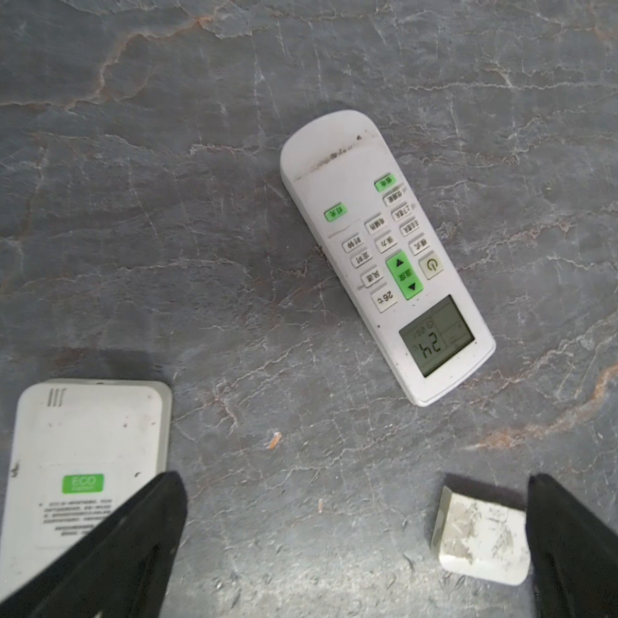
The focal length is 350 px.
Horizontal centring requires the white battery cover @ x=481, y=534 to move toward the left.
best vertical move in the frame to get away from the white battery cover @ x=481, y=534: up
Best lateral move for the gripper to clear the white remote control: right.
